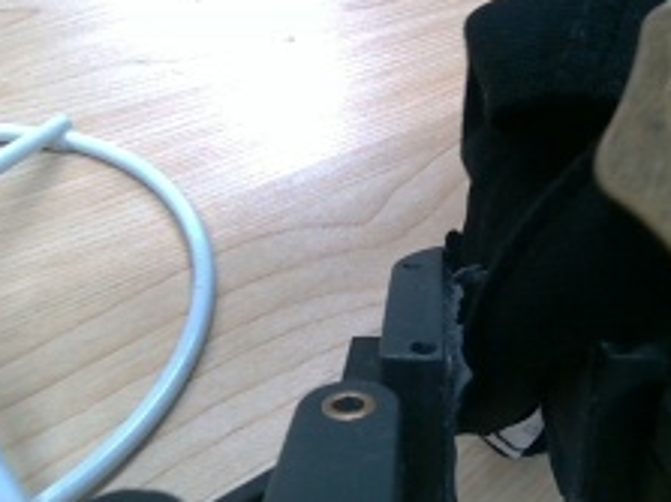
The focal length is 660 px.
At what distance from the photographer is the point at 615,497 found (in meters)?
0.076

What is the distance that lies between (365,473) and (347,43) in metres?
0.228

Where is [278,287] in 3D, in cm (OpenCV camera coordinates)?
(-1.5, 1.0, 18.0)

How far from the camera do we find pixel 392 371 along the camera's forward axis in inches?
3.04

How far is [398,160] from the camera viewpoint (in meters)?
0.216

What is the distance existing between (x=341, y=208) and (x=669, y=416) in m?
0.142

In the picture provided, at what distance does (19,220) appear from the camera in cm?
19.3

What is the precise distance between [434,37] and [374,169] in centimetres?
8.9

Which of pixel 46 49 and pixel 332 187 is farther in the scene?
pixel 46 49

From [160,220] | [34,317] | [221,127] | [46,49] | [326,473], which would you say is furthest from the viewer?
[46,49]

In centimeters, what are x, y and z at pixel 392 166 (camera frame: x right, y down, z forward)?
(1.9, -2.8, 21.5)

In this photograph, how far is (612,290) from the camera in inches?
2.87

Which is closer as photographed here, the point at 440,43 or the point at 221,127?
the point at 221,127

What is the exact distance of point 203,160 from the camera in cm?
21.4

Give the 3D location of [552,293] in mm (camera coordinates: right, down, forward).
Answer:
(27, 5, 78)

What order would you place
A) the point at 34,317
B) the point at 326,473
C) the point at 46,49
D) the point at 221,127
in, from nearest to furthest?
the point at 326,473 < the point at 34,317 < the point at 221,127 < the point at 46,49

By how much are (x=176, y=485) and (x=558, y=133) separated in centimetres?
10.9

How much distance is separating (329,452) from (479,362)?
35 millimetres

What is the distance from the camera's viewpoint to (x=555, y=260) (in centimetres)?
7.7

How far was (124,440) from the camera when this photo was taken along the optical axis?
14.5cm

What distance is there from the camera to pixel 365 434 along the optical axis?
67mm

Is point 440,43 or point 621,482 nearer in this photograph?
point 621,482
